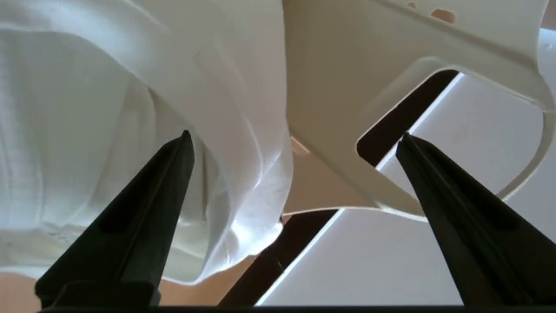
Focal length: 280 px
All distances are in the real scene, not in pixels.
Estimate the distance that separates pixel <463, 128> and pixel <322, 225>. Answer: 39.2 centimeters
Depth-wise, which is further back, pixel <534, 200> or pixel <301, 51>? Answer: pixel <534, 200>
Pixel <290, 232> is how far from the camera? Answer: 78.1 centimeters
